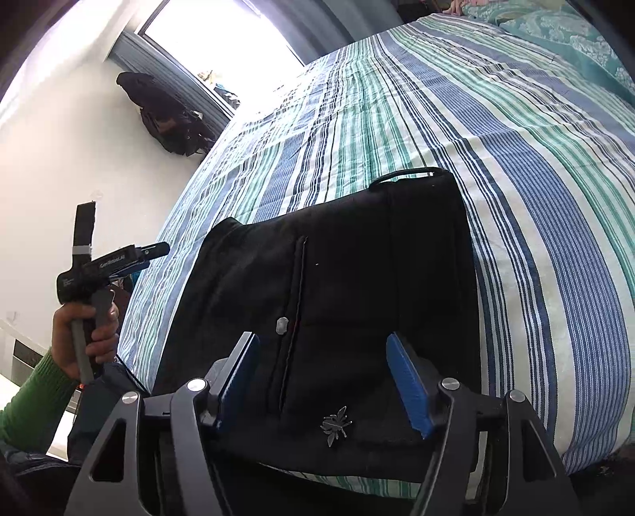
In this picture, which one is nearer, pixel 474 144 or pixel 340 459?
pixel 340 459

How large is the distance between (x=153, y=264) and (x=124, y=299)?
94.3 centimetres

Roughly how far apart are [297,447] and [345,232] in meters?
0.138

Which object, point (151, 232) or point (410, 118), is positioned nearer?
point (410, 118)

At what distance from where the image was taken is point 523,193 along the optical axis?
0.146 meters

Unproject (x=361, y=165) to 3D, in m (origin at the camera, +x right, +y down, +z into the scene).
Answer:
(0.052, -0.140, 0.293)

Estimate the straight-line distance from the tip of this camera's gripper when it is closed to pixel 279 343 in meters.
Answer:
0.041

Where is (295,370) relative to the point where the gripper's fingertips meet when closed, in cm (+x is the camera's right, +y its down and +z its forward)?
(-1.8, 2.3, 1.2)

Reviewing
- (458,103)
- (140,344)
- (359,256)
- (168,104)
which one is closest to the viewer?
(359,256)

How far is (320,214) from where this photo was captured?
0.570 feet

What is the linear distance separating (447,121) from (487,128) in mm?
64

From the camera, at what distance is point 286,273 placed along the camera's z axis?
7.05 inches

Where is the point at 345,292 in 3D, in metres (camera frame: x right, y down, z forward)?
(0.014, 0.011, 0.144)

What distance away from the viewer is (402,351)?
9.3cm

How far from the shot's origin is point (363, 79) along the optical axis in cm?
51.5

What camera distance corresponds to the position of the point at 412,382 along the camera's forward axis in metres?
0.078

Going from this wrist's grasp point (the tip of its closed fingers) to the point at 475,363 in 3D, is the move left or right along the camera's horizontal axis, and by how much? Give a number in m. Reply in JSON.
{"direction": "right", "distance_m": 0.077}

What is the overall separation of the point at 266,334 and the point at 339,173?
0.239 m

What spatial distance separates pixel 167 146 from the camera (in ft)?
6.443

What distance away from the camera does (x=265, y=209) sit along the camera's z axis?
1.188ft

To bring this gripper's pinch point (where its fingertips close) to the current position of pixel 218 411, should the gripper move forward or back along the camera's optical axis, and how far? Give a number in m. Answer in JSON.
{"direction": "back", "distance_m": 0.065}

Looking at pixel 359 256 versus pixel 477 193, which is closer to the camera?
pixel 359 256

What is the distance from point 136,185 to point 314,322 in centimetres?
252.8

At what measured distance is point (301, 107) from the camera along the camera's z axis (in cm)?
61.6

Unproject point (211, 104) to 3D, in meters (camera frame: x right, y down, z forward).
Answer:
(-1.246, -1.917, 2.072)

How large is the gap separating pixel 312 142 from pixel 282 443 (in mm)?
462

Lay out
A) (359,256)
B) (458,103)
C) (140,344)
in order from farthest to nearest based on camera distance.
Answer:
(140,344)
(458,103)
(359,256)
